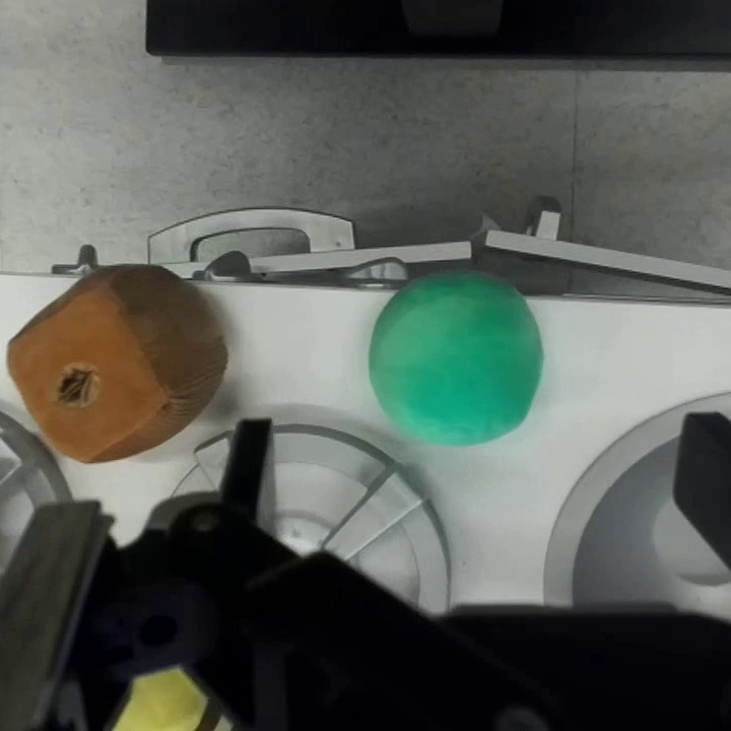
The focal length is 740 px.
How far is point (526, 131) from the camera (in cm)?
71.5
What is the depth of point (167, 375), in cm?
28.0
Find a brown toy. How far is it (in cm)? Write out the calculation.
Position in the image: (118, 356)
Opposite edges: (35, 418), (206, 304)
Size in the image = sqrt((206 - 35)**2 + (418 - 304)**2) = 206 px
Physical size ~ 8.2 cm
Depth = focal length * physical size / size in the image = 740 * 8.2 / 206 = 29.5 cm
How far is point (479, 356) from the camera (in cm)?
26.8
